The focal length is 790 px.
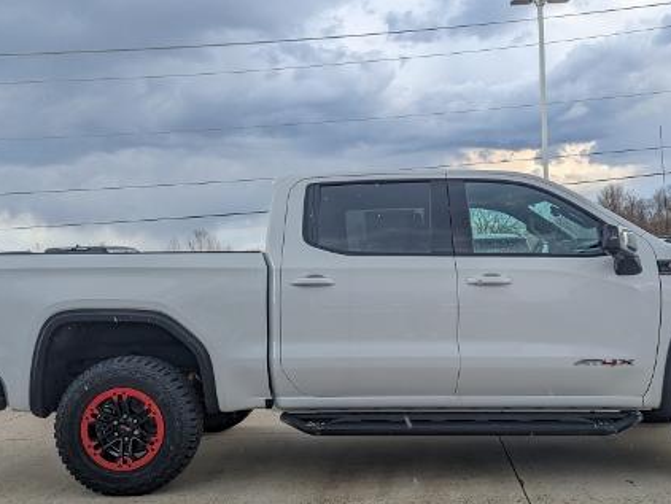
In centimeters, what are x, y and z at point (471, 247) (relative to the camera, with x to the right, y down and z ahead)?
(85, -3, 490)

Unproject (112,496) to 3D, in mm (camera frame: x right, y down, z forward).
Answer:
(-1399, 1541, 5050)

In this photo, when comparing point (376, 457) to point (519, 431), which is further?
point (376, 457)

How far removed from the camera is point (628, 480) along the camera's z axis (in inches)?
194

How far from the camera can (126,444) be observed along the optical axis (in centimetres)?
500

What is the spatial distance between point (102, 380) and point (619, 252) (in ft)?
10.6

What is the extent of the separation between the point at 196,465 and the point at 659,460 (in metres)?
3.35

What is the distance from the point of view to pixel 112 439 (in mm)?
4994

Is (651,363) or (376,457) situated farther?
(376,457)

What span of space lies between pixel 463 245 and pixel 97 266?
2.29 meters

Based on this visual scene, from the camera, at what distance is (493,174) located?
5.07 m

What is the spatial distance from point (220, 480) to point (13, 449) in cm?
224

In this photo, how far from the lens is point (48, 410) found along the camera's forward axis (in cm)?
529

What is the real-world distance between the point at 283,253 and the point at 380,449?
79.0 inches

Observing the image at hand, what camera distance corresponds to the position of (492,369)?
4739 mm

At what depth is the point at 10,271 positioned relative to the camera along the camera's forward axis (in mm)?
5119

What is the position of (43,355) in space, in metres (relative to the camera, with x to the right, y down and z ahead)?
(-1.82, 0.65, 5.10)

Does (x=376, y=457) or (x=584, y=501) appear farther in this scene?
(x=376, y=457)

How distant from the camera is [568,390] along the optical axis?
4759 millimetres

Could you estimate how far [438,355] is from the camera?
4.76 m

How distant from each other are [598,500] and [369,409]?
148cm
